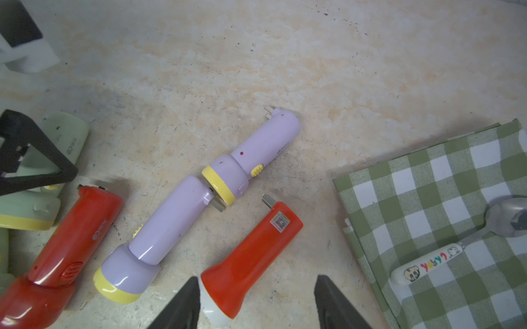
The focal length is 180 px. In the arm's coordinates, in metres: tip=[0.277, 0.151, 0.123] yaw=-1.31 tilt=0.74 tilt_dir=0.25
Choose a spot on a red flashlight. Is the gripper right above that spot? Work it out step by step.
Red flashlight: at (251, 256)
Spot straight below the gripper: (260, 259)
Gap right in the image ≈ -0.009 m
Gap up in the image ≈ 0.002 m
Image right, in the arm's axes = (cos(yaw), sin(yaw)) = (cos(-1.31), sin(-1.31)) = (0.258, -0.966)
Image up, in the arm's axes = (-sin(yaw), cos(yaw)) = (0.966, 0.258)
Move = gap right · image right + gap up · image up = -0.009 · (0.258, -0.966) + 0.002 · (0.966, 0.258) = (0.000, 0.009) m
Target = tip + move = (0.277, 0.151) + (0.000, 0.009) = (0.277, 0.160) m
Length of the move = √(0.000² + 0.009²) = 0.009 m
Lined up (within 0.02 m)? 0.009 < 0.02, so yes
